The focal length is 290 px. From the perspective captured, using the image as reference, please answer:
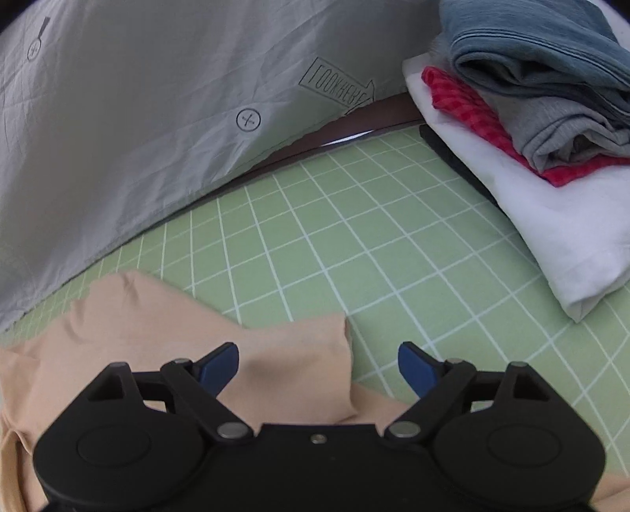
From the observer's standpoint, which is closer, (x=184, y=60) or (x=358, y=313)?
(x=358, y=313)

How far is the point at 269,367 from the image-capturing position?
0.173m

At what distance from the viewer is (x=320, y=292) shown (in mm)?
221

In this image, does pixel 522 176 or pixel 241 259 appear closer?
pixel 522 176

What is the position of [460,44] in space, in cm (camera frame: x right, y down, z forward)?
(9.3, -15.4, 13.7)

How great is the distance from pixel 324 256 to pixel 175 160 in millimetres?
225

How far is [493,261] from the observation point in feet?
0.673

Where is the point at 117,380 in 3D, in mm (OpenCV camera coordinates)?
(-65, 34, 72)

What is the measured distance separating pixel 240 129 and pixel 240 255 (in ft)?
0.492

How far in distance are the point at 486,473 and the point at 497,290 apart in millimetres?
181

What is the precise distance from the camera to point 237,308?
22.7 cm

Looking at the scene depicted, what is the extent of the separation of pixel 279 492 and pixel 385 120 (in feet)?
1.435

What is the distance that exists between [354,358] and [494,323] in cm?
9.9

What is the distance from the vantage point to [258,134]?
0.994 feet

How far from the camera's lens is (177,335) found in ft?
0.724

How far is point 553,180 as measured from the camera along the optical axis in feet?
0.546

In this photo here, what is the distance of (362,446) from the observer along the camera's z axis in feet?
0.171

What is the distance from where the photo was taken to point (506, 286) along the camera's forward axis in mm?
188

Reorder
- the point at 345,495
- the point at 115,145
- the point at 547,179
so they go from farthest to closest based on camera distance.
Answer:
the point at 115,145 > the point at 547,179 > the point at 345,495

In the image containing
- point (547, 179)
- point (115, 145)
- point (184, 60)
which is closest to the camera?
point (547, 179)

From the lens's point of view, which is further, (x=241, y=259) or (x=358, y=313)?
(x=241, y=259)

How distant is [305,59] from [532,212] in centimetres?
26.1

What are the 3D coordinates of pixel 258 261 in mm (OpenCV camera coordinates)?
(-56, -10, 258)
